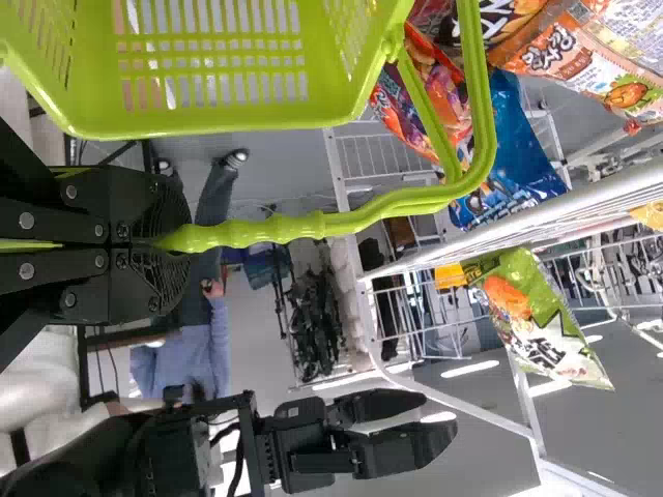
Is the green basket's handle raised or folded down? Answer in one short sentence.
The green basket's handle is raised.
depth from camera for pixel 149,42
In centimeters, please. Number only.
29.9
What's the distance from my viewpoint to pixel 230,72? In centimeters, please. Number only.
31.8
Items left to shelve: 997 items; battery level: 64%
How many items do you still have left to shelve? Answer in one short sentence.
I have 997 items left to shelve.
For this image, determine the depth of the basket located at 239,124. In centimeters, please. Number only.
29.8
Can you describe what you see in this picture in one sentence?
An upside-down view shows a bright green plastic basket with a long handle, black robotic grippers, colourful snack bags on white wire racks, and a person in the background.
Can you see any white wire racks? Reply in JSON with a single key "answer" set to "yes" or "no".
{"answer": "yes"}
